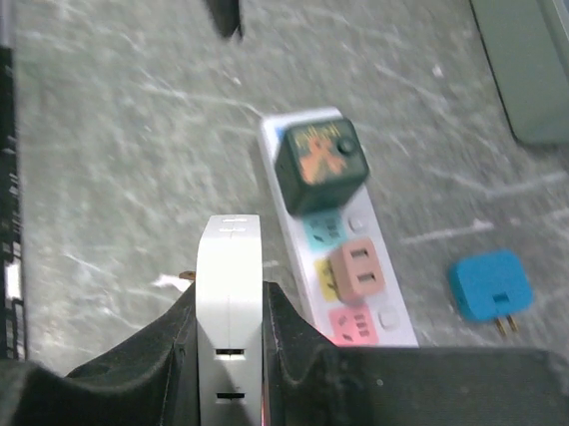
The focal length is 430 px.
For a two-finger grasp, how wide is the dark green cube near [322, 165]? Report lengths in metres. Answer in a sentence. The physical width of the dark green cube near [322, 165] comes out to 0.070 m.
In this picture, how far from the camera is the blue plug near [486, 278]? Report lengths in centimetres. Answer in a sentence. The distance from the camera to the blue plug near [486, 278] is 38.6 cm.
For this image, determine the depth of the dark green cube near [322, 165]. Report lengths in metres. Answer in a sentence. The depth of the dark green cube near [322, 165] is 0.319 m.
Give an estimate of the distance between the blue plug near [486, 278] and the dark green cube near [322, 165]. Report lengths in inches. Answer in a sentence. In the real scene, the blue plug near [486, 278] and the dark green cube near [322, 165] are separated by 7.6 in, point to point.
